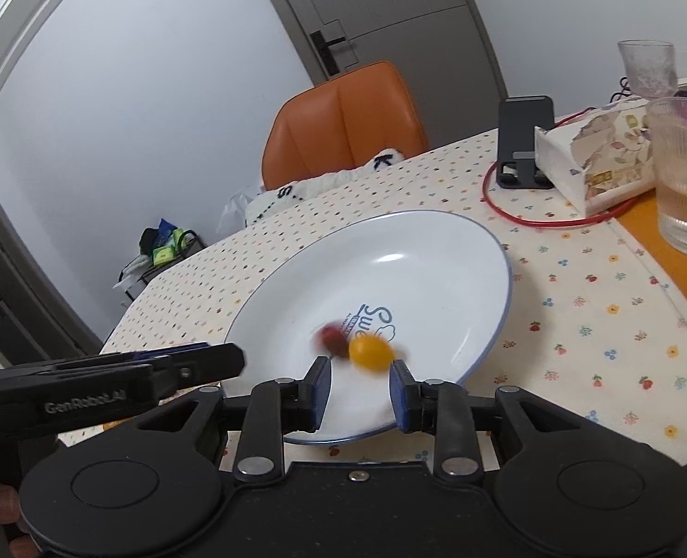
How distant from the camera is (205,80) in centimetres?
147.8

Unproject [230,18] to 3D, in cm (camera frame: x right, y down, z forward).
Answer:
(-57.2, -127.9, 129.1)

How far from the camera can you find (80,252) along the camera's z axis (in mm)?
2075

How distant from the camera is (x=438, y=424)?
0.074 m

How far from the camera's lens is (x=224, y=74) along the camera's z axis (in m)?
1.466

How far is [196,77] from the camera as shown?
1466 mm

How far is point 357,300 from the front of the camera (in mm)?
279

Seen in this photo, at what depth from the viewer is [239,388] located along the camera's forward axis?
0.701 feet

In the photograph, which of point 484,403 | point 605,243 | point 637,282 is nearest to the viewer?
point 484,403

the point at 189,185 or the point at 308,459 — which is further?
the point at 189,185

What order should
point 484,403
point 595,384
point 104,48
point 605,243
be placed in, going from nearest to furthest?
point 484,403 < point 595,384 < point 605,243 < point 104,48

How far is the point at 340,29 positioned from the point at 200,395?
1.735m

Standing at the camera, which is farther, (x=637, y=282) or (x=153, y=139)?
(x=153, y=139)

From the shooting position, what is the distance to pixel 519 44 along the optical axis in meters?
1.039

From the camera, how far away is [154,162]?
5.666ft

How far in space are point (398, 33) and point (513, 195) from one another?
4.888ft

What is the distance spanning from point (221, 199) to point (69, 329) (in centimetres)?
187.1

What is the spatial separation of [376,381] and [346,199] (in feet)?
1.085

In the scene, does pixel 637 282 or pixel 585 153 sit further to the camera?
pixel 585 153

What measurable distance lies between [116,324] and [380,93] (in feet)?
9.173

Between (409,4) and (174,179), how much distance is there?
5.137 feet

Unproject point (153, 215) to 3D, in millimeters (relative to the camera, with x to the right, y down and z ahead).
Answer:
(-1189, -396, 1921)

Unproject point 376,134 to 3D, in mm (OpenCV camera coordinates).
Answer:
(74, -330, 748)
